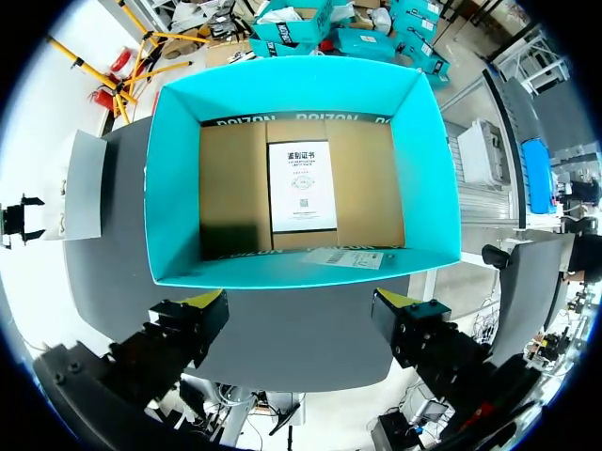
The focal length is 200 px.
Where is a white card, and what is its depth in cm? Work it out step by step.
Location: (302, 188)
Edge pixels: (299, 141), (304, 230)
Span in the image = sqrt((304 - 299)^2 + (230 - 141)^2) = 89 px
Physical span ≈ 16.3 cm
Distance = focal length * physical span / span in the image = 200 * 16.3 / 89 = 36.6 cm
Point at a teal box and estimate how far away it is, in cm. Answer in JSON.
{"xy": [400, 101], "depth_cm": 26.7}
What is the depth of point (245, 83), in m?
0.23
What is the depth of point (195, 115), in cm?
28.6
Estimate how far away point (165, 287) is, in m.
0.35
